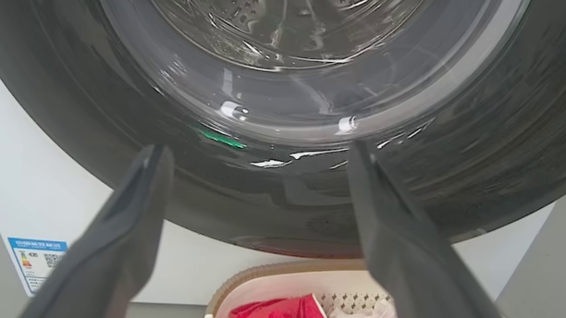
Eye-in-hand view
Prompt: What's the spatial distance between the spot at 3,289 and the door at pixel 258,147 (centimeters)? Number only.
Response: 45.2

Prompt: Could you tell me how far apart the spot at 59,148 and the spot at 498,275 really are (centimeters)? Number only.
Response: 51.3

Prompt: Which is farther out, the door at pixel 258,147 or the spot at 562,302?
Response: spot at 562,302

Prompt: Tell me the distance from the viewpoint to the spot at 469,120. In centimeters, please. Number only.
Response: 37.2

Prompt: Checking: how far is the spot at 498,275 from my camera right now (centimeters)? Number only.
Response: 57.3

Prompt: What's the distance from my viewpoint to the spot at 3,289 (centimeters)? Number only.
Response: 61.9

Prompt: Please tell me the depth of the spot at 324,266 as seen from the camera. In centimeters, please. Number only.
Response: 52.4

Prompt: What's the straight distance from the spot at 324,266 over to the spot at 469,120 (centimeters)? Number only.
Response: 23.6

